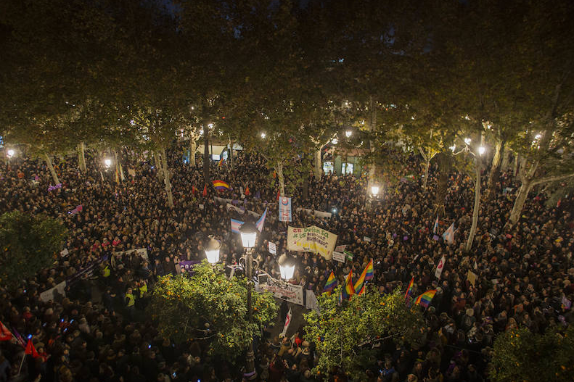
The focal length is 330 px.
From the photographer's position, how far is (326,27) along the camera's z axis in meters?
15.3

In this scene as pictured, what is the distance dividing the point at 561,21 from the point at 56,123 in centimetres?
2400

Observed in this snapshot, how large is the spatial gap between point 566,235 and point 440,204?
216 inches

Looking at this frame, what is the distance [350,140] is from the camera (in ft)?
52.8

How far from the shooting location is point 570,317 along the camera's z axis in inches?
373

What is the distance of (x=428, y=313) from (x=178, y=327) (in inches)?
283

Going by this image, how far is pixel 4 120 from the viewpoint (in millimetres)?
16741

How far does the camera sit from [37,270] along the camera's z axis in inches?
426

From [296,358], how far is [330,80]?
12314mm

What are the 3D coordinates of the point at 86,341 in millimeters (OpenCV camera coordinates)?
(-5458, 4089, 8814)

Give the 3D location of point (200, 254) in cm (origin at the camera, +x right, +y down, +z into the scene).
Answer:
(-389, 286, 1472)

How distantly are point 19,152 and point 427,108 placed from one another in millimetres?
36076

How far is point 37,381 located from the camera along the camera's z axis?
7.20 meters

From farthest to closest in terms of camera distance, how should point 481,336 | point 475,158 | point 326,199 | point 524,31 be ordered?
1. point 326,199
2. point 475,158
3. point 524,31
4. point 481,336

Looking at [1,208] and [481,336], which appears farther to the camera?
[1,208]

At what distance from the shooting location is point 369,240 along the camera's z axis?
1462 centimetres

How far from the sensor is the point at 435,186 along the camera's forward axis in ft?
76.5

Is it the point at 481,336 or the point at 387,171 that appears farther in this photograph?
the point at 387,171

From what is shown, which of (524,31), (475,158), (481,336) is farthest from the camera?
(475,158)

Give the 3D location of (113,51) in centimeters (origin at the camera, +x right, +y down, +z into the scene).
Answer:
(-838, -673, 1565)

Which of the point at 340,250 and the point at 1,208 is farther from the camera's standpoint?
the point at 1,208

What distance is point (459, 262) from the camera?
506 inches

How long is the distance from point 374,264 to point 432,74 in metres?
8.40
